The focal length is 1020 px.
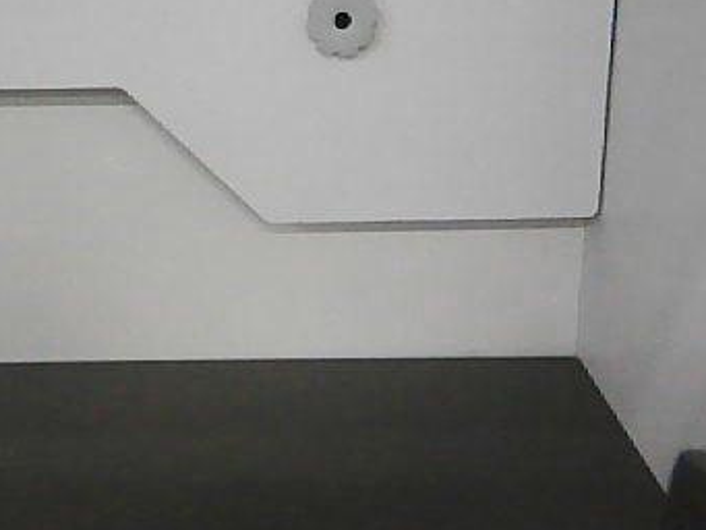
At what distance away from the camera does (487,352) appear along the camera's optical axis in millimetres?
900

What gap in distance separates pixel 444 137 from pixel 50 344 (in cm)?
38.4

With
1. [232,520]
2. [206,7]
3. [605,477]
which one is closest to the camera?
[232,520]

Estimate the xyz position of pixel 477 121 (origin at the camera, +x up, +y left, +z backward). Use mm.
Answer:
(111, -95, -799)

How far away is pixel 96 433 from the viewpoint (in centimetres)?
75.5

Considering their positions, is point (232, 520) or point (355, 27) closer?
point (232, 520)

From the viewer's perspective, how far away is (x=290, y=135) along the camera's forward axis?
0.80 meters

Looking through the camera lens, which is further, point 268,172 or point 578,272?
point 578,272

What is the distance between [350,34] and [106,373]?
350 millimetres

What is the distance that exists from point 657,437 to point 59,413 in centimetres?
44.0

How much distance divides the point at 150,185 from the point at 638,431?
1.388 feet

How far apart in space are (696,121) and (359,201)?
28.5cm

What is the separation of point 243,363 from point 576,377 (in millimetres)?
279

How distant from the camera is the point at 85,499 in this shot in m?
0.67

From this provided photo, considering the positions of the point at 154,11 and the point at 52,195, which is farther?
the point at 52,195

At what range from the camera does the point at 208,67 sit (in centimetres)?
77.9

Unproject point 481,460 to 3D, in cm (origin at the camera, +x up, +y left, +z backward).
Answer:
(-13.7, -8.9, -72.0)

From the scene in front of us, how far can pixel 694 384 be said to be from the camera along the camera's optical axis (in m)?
0.62

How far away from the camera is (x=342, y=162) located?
80.9 centimetres

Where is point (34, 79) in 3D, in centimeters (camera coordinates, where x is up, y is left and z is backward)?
(14.3, 24.6, -78.1)

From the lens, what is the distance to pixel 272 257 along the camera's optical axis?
863 millimetres

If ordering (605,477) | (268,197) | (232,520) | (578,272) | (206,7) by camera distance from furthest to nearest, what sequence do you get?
(578,272)
(268,197)
(206,7)
(605,477)
(232,520)

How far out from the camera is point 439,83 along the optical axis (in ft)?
2.58
